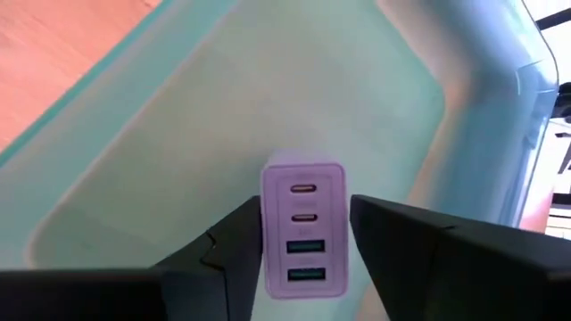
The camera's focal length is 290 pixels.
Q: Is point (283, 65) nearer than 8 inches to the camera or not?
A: yes
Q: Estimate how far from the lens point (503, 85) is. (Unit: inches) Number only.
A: 8.2
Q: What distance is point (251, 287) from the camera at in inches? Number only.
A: 3.2
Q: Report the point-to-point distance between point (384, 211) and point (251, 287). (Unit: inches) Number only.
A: 1.7
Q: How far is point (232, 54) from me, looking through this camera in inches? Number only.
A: 6.0
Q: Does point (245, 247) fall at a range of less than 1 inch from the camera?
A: no
